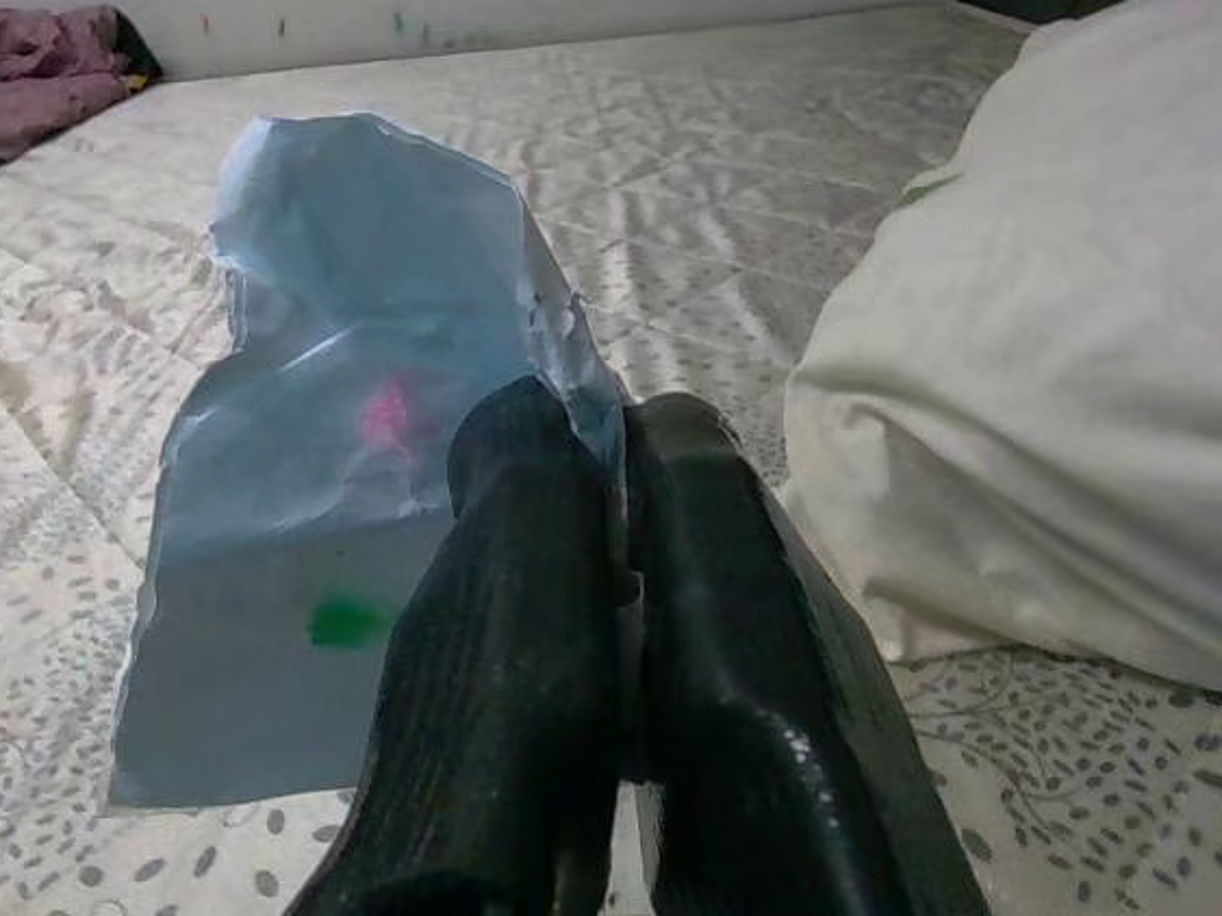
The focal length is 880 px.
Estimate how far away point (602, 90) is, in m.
1.071
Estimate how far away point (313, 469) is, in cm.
11.8
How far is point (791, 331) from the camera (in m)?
0.497
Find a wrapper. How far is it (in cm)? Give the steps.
Pixel: (352, 524)
Edge pixels: (318, 792), (454, 153)
Apparent size = √((454 − 318)² + (792 − 153)²) = 653 px
Real size ≈ 8.8 cm
Depth = focal length × real size ÷ apparent size = 880 × 8.8 ÷ 653 = 11.9 cm
